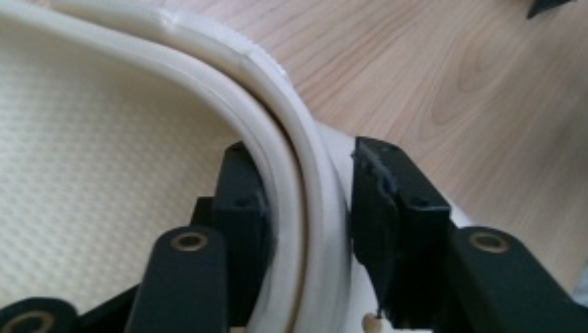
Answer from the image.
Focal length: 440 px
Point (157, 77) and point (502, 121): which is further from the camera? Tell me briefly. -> Point (502, 121) is the more distant one.
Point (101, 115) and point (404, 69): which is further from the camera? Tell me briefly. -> Point (404, 69) is the more distant one.
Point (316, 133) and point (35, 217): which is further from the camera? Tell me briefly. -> Point (35, 217) is the more distant one.
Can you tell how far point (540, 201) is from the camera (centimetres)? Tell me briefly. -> I'd say 25.7 cm.
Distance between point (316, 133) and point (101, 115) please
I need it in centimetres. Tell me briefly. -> roughly 8.6 cm
